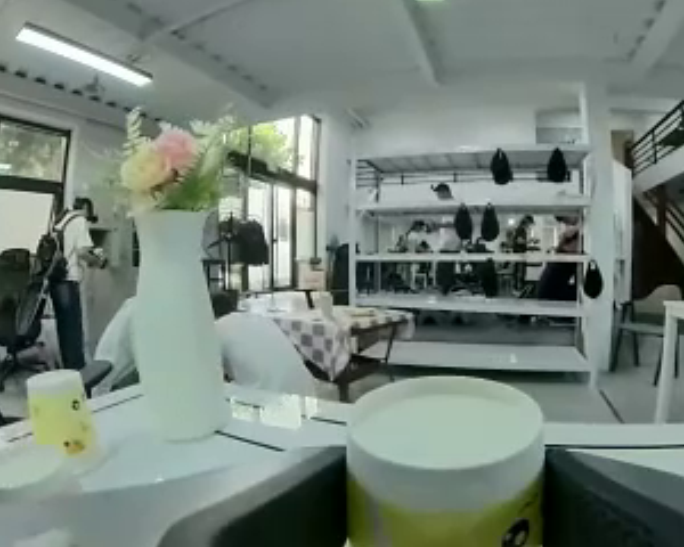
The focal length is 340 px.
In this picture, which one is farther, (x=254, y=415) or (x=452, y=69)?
(x=452, y=69)

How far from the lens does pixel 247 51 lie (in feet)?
9.90

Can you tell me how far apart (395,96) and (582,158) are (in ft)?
6.24

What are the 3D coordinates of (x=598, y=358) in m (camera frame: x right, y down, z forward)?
(2.000, 0.699, 2.183)

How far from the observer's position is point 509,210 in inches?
98.04

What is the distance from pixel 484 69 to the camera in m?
2.82

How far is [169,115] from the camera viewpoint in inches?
175.03

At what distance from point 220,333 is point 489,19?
9.339 feet

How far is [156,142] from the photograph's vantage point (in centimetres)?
30.6

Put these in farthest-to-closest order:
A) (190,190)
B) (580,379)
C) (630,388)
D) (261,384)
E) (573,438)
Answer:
(580,379)
(630,388)
(261,384)
(190,190)
(573,438)

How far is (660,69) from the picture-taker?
2031 millimetres

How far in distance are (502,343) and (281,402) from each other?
116.11 inches

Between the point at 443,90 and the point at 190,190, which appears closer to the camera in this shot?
the point at 190,190

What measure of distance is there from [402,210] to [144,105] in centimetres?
362.1

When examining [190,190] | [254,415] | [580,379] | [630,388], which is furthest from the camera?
[580,379]

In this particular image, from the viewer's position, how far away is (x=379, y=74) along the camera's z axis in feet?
10.79

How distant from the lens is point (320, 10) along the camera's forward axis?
2.37 metres

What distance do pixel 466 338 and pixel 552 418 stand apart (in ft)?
4.93

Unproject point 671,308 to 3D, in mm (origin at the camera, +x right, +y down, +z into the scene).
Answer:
(1670, 181, 1243)

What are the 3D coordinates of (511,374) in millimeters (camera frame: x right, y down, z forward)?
(1373, 859, 2543)

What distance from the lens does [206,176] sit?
1.136 ft

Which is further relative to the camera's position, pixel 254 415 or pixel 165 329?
pixel 254 415

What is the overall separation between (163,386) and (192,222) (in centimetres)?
17.2
